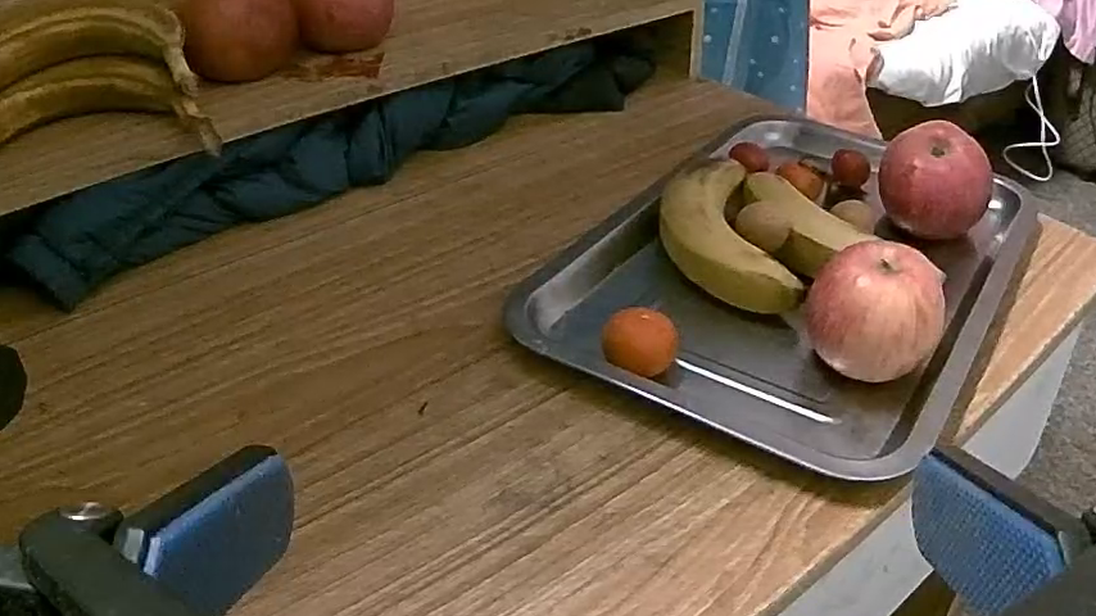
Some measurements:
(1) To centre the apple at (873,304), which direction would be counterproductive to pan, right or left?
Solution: left
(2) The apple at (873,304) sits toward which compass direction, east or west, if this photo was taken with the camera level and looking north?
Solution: east
